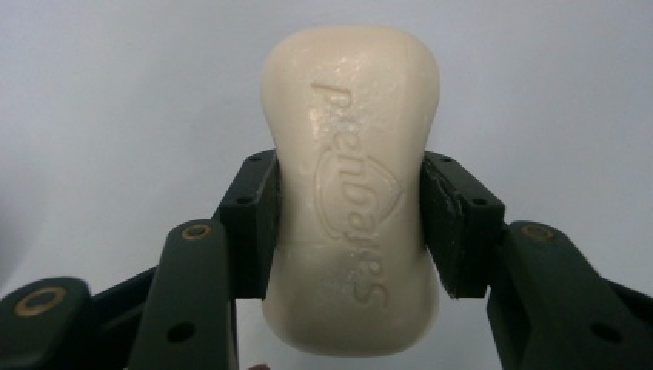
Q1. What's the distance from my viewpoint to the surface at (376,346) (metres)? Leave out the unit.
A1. 0.087

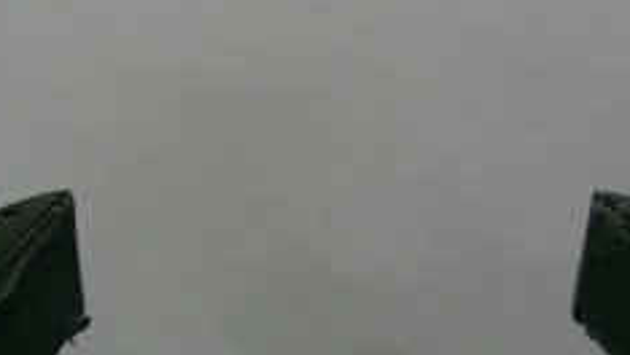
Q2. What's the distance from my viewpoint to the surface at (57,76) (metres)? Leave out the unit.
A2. 0.159

